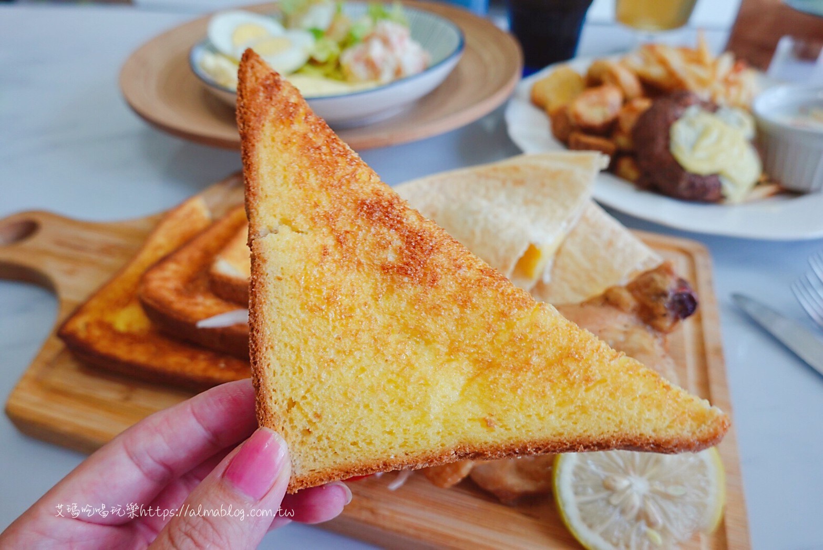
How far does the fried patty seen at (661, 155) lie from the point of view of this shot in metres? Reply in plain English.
Measured from the camera, the fried patty seen at (661, 155) is 0.431 meters away.
